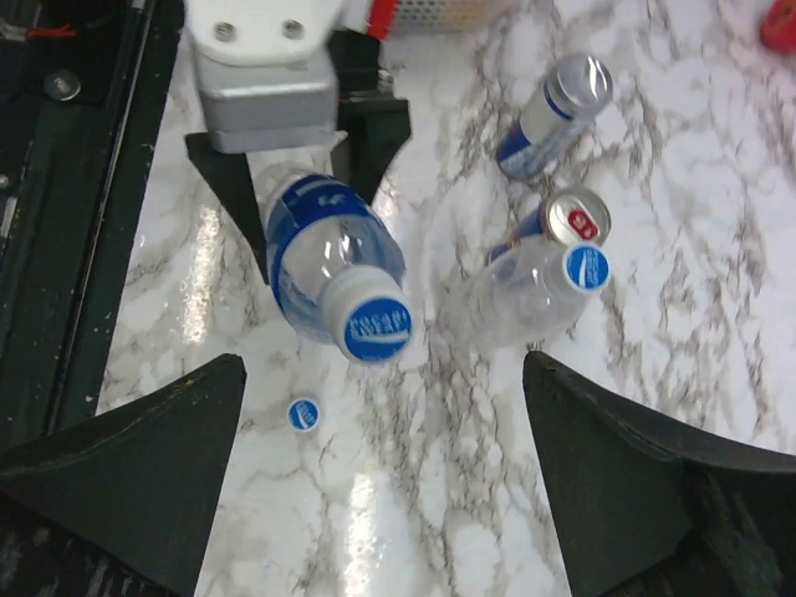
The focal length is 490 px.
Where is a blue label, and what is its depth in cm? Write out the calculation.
Position in the image: (379, 326)
Edge pixels: (346, 330), (411, 330)
Size in the image = 411 − 346 = 65 px
Actual size ≈ 2.3 cm
Distance = focal length × actual size ÷ size in the image = 490 × 2.3 ÷ 65 = 17.3 cm
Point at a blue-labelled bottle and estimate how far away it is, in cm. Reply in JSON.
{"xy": [336, 266], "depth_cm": 19.3}
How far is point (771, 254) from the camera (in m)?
0.537
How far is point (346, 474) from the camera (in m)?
0.423
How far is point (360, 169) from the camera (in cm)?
24.2
